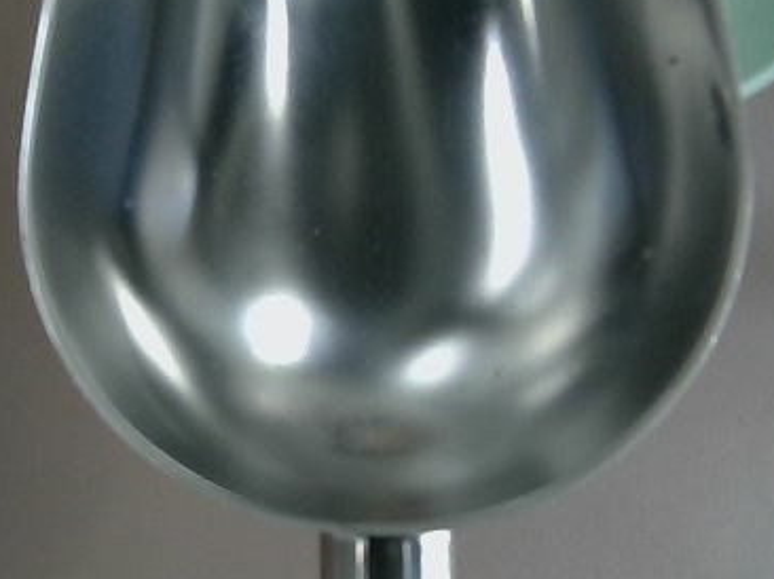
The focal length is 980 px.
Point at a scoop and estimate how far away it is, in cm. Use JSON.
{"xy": [385, 165], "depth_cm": 12.5}
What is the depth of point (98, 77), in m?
0.134
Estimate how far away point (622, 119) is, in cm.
13.2
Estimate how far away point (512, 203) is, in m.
0.127
